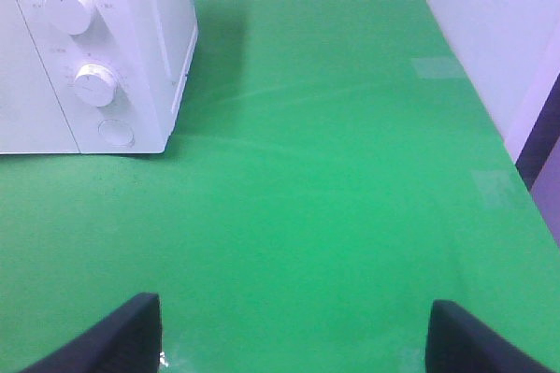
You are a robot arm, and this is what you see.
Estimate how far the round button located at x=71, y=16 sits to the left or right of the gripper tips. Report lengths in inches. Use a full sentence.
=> Laterally, the round button located at x=71, y=16 lies away from the gripper tips by 7.1 inches left.
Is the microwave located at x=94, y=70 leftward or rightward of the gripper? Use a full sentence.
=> Measured against the claw, the microwave located at x=94, y=70 lies left.
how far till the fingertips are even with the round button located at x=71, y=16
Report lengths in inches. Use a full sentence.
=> Moving straight along its axis, the tool tip reaches the level of the round button located at x=71, y=16 after 12.7 inches.
